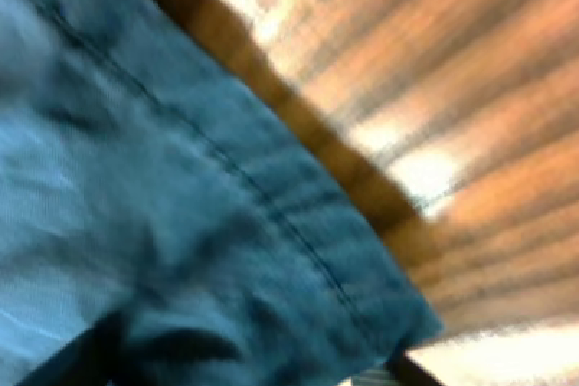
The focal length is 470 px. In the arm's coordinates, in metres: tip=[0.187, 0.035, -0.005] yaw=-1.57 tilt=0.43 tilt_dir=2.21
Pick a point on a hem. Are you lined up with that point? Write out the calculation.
Hem: pixel (327, 236)
Where the gripper would land: (239, 352)
Gap right in the picture ≈ 0.013 m
Gap up in the picture ≈ 0.033 m
Picture right, in the arm's axes = (cos(yaw), sin(yaw)) = (cos(-1.57), sin(-1.57)) = (0.001, -1.000)
Picture up, in the arm's axes = (-sin(yaw), cos(yaw)) = (1.000, 0.001)
Move = gap right * picture right + gap up * picture up = 0.013 * (0.001, -1.000) + 0.033 * (1.000, 0.001) = (0.033, -0.013) m
Target = tip + move = (0.187, 0.035) + (0.033, -0.013) = (0.220, 0.022) m
Distance to move = sqrt(0.033^2 + (-0.013)^2) = 0.035 m
Lined up (within 0.02 m)? 0.035 >= 0.02, so no
